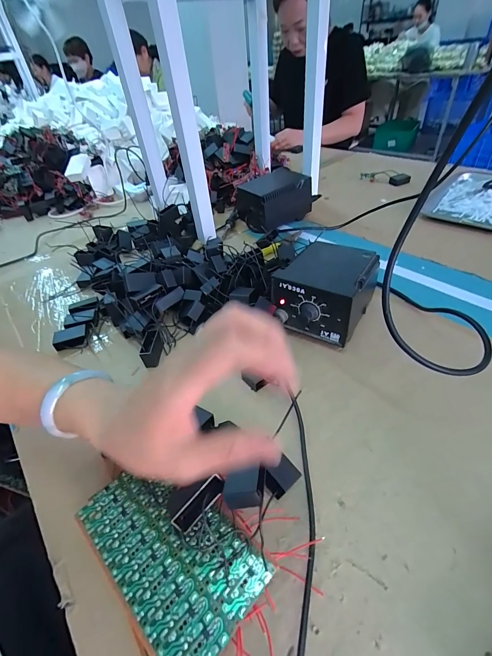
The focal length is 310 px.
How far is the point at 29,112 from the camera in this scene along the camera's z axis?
1.160 meters

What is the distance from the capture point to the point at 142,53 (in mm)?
1990

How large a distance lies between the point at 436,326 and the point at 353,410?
0.199m

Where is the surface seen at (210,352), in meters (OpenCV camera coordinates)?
(-0.020, 0.014, 0.174)

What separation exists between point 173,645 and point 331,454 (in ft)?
0.638

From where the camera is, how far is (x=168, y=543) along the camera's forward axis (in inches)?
9.91

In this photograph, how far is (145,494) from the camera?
28.2 cm

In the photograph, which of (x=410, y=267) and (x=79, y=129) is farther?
(x=79, y=129)

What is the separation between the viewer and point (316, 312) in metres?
0.403

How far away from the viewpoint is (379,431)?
0.333 m

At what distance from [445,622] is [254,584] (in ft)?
0.466

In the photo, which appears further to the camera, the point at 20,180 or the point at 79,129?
the point at 79,129

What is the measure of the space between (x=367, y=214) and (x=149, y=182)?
0.658 meters

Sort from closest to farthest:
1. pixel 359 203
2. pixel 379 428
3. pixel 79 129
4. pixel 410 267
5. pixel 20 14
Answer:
pixel 379 428
pixel 410 267
pixel 359 203
pixel 79 129
pixel 20 14

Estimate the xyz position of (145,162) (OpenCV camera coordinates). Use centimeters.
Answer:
(-31.2, -51.5, 95.1)

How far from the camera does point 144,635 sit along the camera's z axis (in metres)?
0.212

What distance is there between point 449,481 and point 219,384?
26.4 cm

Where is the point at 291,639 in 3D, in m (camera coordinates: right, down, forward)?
(0.033, 0.226, 0.222)

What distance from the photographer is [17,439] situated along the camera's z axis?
0.370m

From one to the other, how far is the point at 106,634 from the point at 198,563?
8.8cm

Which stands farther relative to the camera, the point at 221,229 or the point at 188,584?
the point at 221,229

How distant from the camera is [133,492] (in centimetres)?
28.5

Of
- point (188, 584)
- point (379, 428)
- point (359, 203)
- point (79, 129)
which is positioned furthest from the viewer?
point (79, 129)
